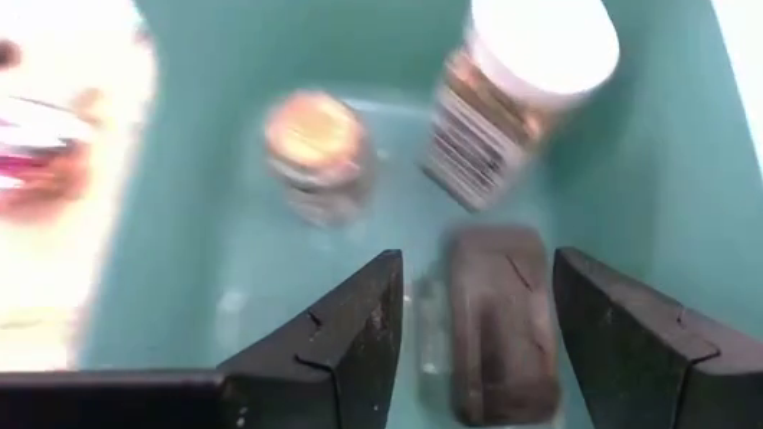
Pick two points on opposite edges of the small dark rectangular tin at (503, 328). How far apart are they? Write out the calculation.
Actual size ~ 7.3 cm
Opposite edges: (499, 227), (507, 425)
Size in the image = sqrt((507 - 499)**2 + (425 - 227)**2) = 198 px
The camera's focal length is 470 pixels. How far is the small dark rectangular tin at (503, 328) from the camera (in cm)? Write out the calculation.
Distance from the camera = focal length * actual size / size in the image = 470 * 7.3 / 198 = 17.3 cm
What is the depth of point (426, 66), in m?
0.23
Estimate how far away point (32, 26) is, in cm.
23.9
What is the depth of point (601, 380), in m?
0.09
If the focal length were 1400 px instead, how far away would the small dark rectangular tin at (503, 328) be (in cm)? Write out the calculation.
Distance from the camera = focal length * actual size / size in the image = 1400 * 7.3 / 198 = 51.6 cm
